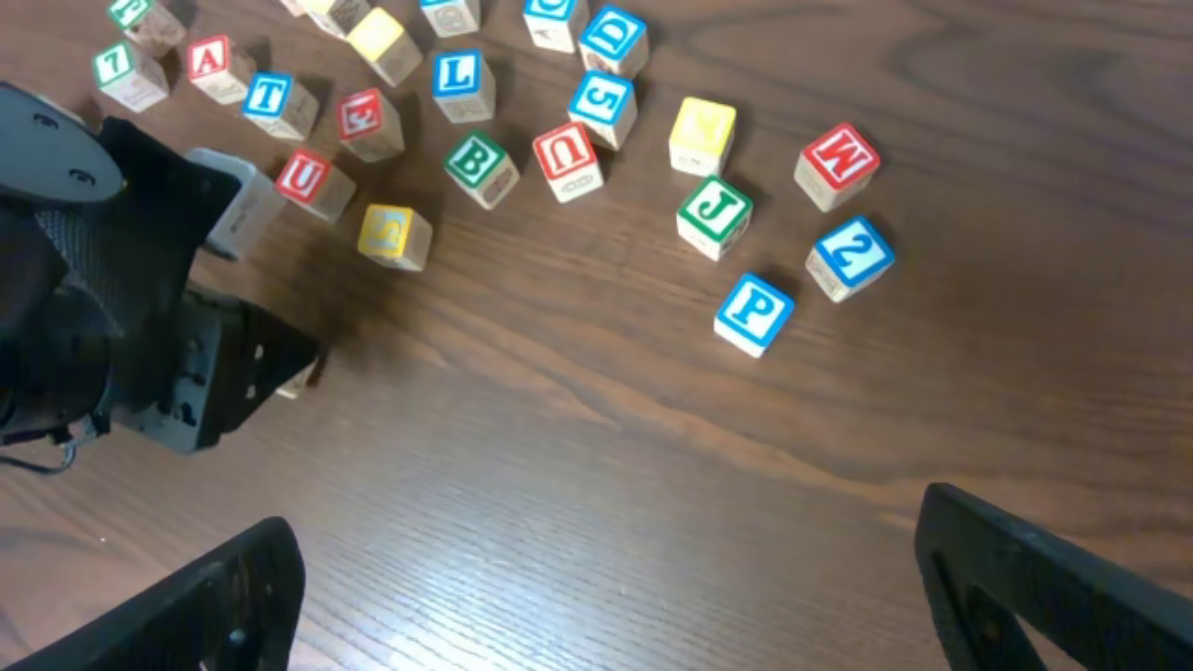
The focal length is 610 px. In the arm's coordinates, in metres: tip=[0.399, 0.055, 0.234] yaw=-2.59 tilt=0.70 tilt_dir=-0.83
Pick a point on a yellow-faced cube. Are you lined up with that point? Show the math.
Yellow-faced cube: pixel (701, 136)
Going straight down, the gripper lands at: (661, 512)
Gap right in the picture ≈ 0.028 m
Gap up in the picture ≈ 0.200 m
Picture right, in the arm's axes = (cos(yaw), sin(yaw)) = (cos(-2.59), sin(-2.59)) = (-0.852, -0.524)
Picture up, in the arm's axes = (-sin(yaw), cos(yaw)) = (0.524, -0.852)
Move = gap right × picture right + gap up × picture up = 0.028 × (-0.852, -0.524) + 0.200 × (0.524, -0.852) = (0.081, -0.185) m
Goal = tip + move = (0.399, 0.055) + (0.081, -0.185) = (0.480, -0.130) m
Distance to move = √(0.081² + (-0.185)²) = 0.202 m
Lined up (within 0.02 m)? 0.202 ≥ 0.02, so no
